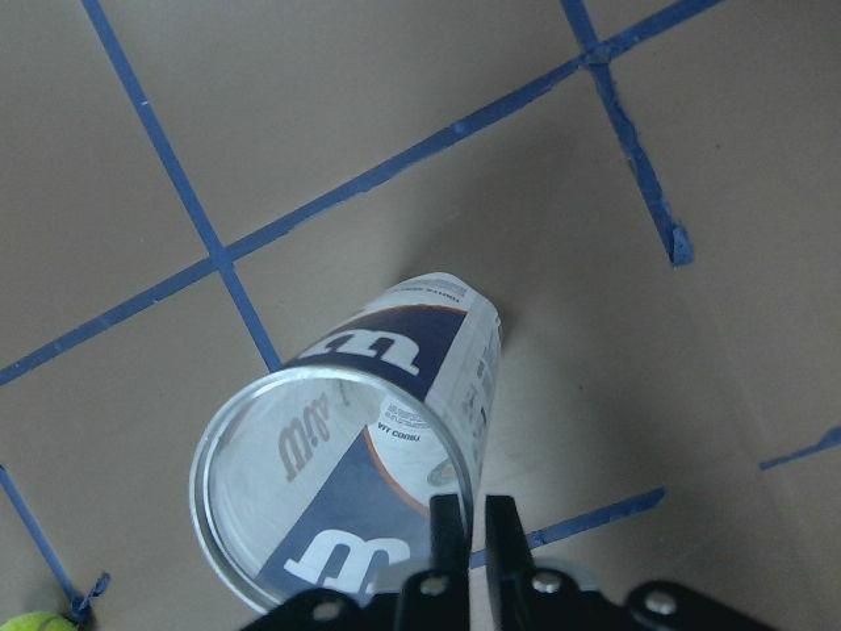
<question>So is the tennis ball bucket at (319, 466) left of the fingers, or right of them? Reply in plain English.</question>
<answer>Horizontally, the tennis ball bucket at (319, 466) is offset from the gripper to the left.</answer>
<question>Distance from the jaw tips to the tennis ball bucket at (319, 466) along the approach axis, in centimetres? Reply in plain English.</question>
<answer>The approach-axis offset between the TCP and the tennis ball bucket at (319, 466) is 6.5 cm.</answer>
